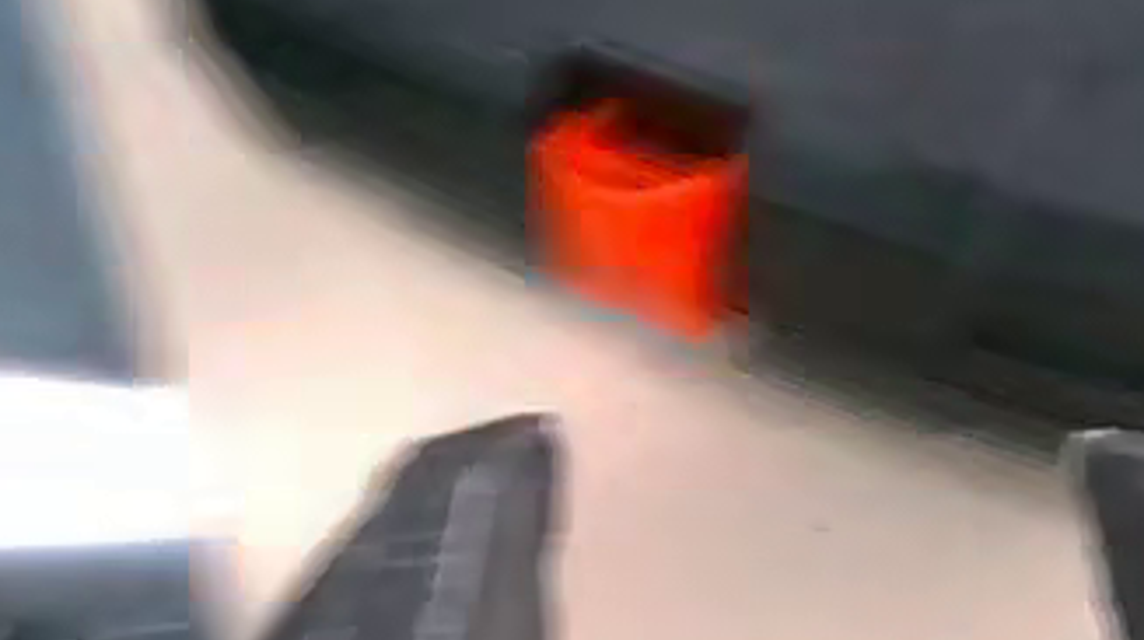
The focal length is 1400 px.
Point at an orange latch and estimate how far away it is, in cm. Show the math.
Location: (634, 208)
Opposite edges: (534, 170), (729, 248)
Size in pixels = sqrt((729 - 534)^2 + (248 - 170)^2) = 210 px
True size: about 3.3 cm
Distance = focal length * true size / size in pixels = 1400 * 3.3 / 210 = 22.0 cm
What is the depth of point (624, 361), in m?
0.25
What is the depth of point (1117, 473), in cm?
10.3
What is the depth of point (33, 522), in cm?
45.1
